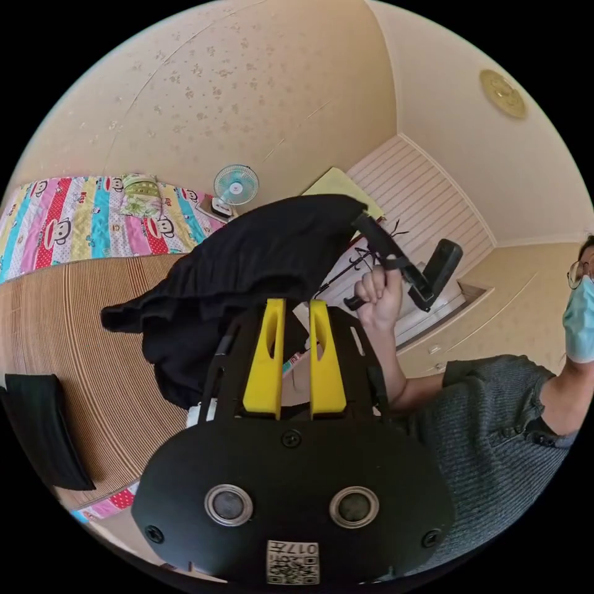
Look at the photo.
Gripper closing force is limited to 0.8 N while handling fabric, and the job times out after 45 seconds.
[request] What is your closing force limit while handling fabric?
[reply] 0.8 N
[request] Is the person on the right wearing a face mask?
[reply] Yes, they are.
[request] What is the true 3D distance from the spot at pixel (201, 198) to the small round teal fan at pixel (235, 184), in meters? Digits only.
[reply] 0.37
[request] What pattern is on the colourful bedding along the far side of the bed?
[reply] It has bright multicoloured stripes with cartoon monkey faces on them.
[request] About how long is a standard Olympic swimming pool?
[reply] An Olympic swimming pool is 50 metres long.
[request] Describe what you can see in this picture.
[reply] A gripper with yellow fingers is in front of a bed with black cloth on it, while a person in a face mask and grey top holds up a black device in a bedroom.
